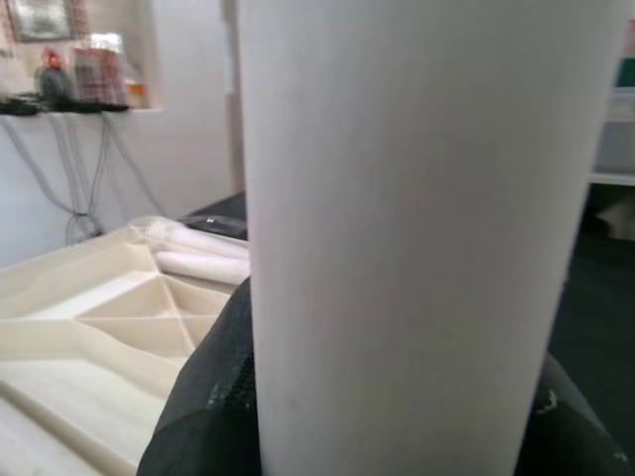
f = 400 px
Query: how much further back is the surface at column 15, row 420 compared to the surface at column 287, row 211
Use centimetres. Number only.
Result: 16.9
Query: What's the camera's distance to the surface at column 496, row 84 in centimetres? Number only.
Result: 4.4
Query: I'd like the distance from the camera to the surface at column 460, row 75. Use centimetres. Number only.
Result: 4.4
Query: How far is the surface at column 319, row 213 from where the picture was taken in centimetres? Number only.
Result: 5.0
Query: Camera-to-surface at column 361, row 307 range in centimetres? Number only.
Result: 5.3
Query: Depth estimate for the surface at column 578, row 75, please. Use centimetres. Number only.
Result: 4.5
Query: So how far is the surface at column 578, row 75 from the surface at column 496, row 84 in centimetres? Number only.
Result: 1.0
